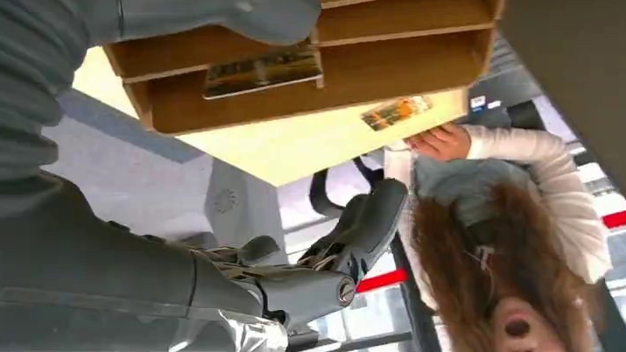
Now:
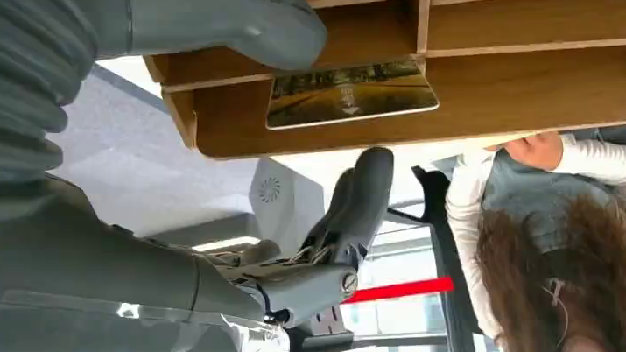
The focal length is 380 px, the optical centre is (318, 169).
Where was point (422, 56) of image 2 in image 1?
[316, 46]
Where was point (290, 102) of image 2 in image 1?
[221, 82]
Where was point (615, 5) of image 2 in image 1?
[445, 6]
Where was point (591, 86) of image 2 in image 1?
[441, 63]
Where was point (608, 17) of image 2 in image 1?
[440, 14]
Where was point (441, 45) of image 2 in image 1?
[327, 38]
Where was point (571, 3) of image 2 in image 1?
[416, 5]
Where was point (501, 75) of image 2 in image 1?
[379, 60]
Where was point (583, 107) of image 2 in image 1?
[436, 78]
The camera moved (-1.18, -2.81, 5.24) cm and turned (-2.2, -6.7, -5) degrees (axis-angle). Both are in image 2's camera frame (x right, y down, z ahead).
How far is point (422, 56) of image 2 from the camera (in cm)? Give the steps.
Match in image 1: (316, 46)
Lens distortion: small
With the camera's turn undone = (316, 46) rotated by (2.2, 6.7, 5) degrees = (372, 31)
Disparity in x = 372 - 422 = -50 px
Pixels from centre = 372 - 318 = 54 px
Depth = (focal length * move right - pixels from centre * move ahead) / disparity = (380 * (-1.18) - 54 * 5.24) / (-50) = (-448.4 - 282.96) / (-50) = -731.36 / (-50) = 14.6 cm
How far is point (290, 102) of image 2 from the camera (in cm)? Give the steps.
Match in image 1: (221, 82)
Lens distortion: small
With the camera's turn undone = (221, 82) rotated by (2.2, 6.7, 5) degrees = (275, 62)
Disparity in y = 62 - 102 = -40 px
Pixels from centre = 62 - 169 = -107 px
Depth = (focal length * move down - pixels from centre * move ahead) / disparity = (380 * (-2.81) - (-107) * 5.24) / (-40) = (-1067.8 - (-560.68)) / (-40) = -507.12 / (-40) = 12.7 cm
